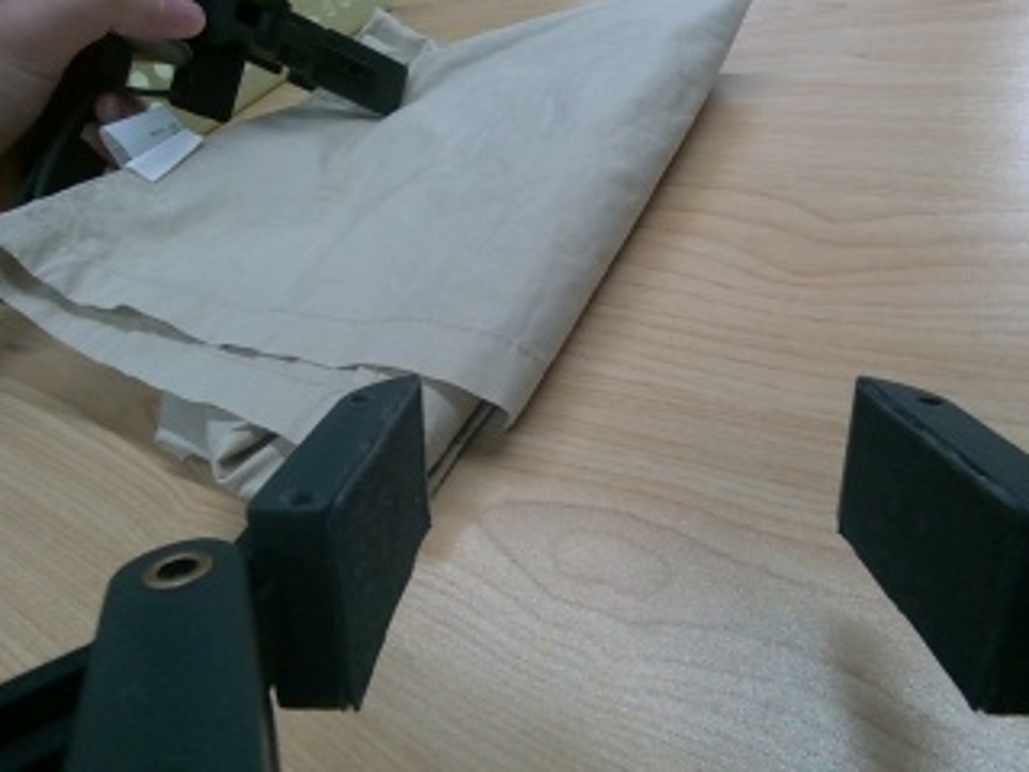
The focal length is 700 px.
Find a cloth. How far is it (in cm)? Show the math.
Position in the image: (361, 249)
Opposite edges: (139, 379), (713, 82)
Size in the image = sqrt((713 - 139)^2 + (379 - 82)^2) = 646 px
True size: about 20.0 cm
Distance from the camera = focal length * true size / size in the image = 700 * 20.0 / 646 = 21.7 cm
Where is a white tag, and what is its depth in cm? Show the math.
Position in the image: (146, 139)
Opposite edges: (121, 162), (175, 116)
Size in the image = sqrt((175 - 121)^2 + (162 - 116)^2) = 71 px
True size: about 2.8 cm
Distance from the camera = focal length * true size / size in the image = 700 * 2.8 / 71 = 27.6 cm
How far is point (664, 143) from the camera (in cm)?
21.5
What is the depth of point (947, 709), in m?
0.11
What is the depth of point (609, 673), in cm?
12.4
